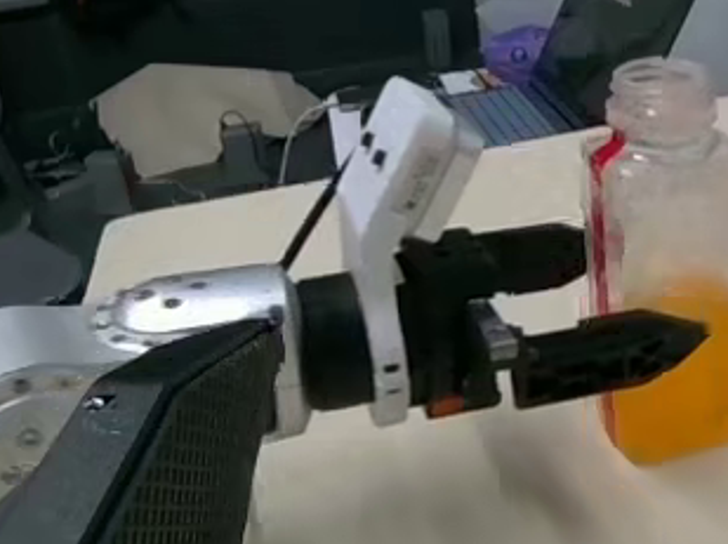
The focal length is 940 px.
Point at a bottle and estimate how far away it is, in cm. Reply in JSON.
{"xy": [665, 177], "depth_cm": 33.7}
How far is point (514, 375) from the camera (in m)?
0.319
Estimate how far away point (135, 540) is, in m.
0.066
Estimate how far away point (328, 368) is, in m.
0.310
